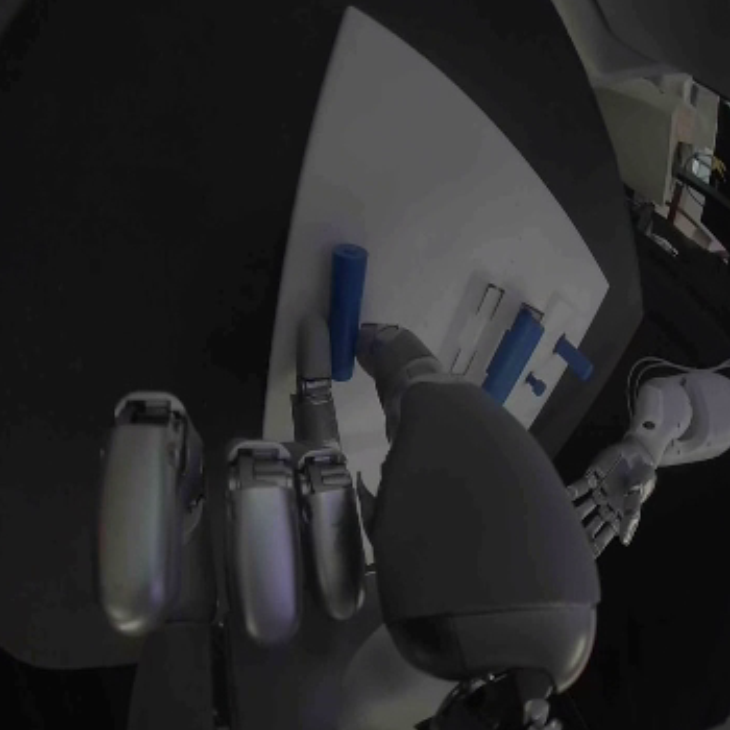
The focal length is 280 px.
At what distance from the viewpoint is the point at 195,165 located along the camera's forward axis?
8.1cm

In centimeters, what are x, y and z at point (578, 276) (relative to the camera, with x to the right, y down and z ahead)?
(21.2, -7.8, 23.0)

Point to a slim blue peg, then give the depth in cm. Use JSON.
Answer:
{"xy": [349, 299], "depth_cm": 12.2}

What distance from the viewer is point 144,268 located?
0.286 feet

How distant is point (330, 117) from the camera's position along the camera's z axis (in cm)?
9.3

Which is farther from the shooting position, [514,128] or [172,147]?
[514,128]

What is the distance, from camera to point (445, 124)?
0.11 metres

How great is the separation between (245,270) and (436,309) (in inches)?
4.32

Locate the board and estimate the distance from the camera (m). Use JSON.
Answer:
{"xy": [436, 147], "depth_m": 0.117}

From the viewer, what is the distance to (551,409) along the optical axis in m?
0.39

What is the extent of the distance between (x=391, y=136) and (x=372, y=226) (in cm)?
3.3

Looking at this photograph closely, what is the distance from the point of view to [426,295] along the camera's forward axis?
0.16 metres

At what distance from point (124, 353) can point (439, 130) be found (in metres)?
0.16

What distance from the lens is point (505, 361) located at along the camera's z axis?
184 mm

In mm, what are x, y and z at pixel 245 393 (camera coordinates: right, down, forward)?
(-62, 11, 136)

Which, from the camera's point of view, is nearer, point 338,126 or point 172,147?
point 172,147

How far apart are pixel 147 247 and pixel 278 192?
5.3 cm

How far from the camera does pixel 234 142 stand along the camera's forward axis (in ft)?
0.28

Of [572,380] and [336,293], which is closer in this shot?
[336,293]
